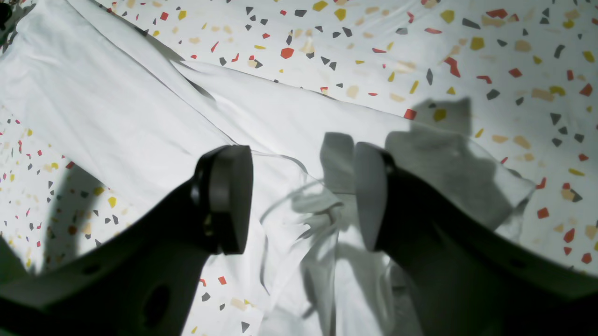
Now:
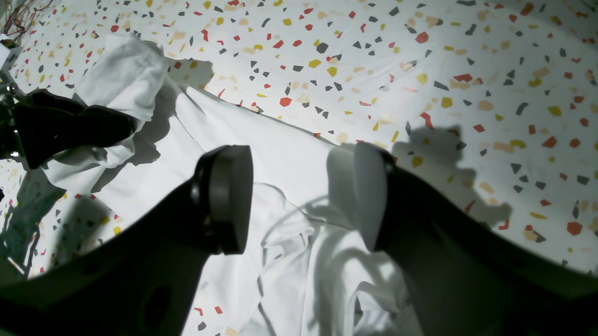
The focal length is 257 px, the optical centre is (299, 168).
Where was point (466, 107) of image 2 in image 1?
[501, 48]
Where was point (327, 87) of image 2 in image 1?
[334, 34]
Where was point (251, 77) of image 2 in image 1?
[247, 26]
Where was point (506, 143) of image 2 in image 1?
[545, 89]
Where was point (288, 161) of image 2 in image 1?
[292, 119]
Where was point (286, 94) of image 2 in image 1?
[287, 44]
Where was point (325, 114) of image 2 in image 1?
[332, 64]
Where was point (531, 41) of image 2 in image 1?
out of view
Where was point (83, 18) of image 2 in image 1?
out of view
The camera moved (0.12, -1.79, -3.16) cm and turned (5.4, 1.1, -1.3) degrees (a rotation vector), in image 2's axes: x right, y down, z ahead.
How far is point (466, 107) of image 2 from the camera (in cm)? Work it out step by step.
Same point in image 1: (501, 48)
Lens distortion: small
Corrected for the turn = (501, 48) rotated by (-5.4, -1.1, 1.3) degrees = (488, 82)
Parallax in y = 82 − 107 = -25 px
Pixels from centre = 82 − 168 = -86 px
Depth = (focal length × move down − pixels from centre × move ahead) ÷ parallax = (257 × (-1.79) − (-86) × (-3.16)) ÷ (-25) = (-460.03 − 271.76) ÷ (-25) = -731.79 ÷ (-25) = 29.3 cm
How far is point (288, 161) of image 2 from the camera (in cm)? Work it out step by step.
Same point in image 1: (292, 119)
Lens distortion: small
Corrected for the turn = (292, 119) rotated by (-5.4, -1.1, 1.3) degrees = (288, 144)
Parallax in y = 144 − 161 = -17 px
Pixels from centre = 144 − 168 = -24 px
Depth = (focal length × move down − pixels from centre × move ahead) ÷ parallax = (257 × (-1.79) − (-24) × (-3.16)) ÷ (-17) = (-460.03 − 75.84) ÷ (-17) = -535.87 ÷ (-17) = 31.5 cm
